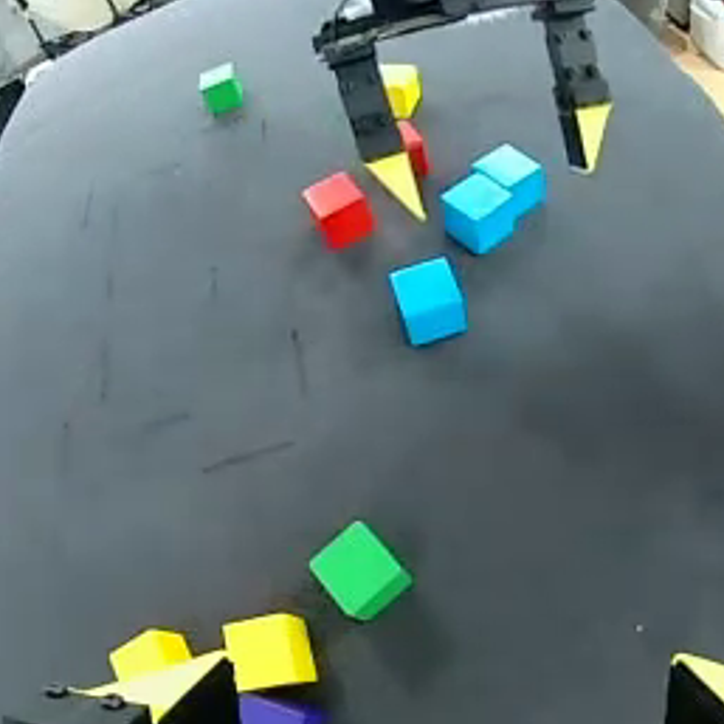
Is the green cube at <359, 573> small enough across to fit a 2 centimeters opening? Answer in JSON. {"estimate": false}
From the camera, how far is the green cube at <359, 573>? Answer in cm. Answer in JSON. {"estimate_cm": 24.6}
